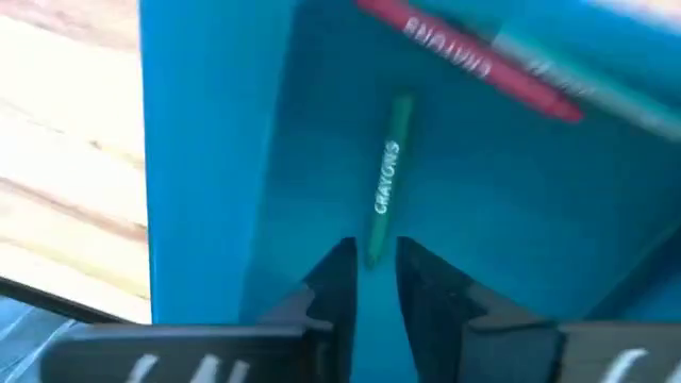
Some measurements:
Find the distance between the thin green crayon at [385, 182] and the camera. 14.8 centimetres.
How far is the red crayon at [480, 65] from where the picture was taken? 11.7 centimetres.
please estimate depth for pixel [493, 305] 6.5 centimetres.
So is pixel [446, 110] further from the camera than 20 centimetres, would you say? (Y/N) N.
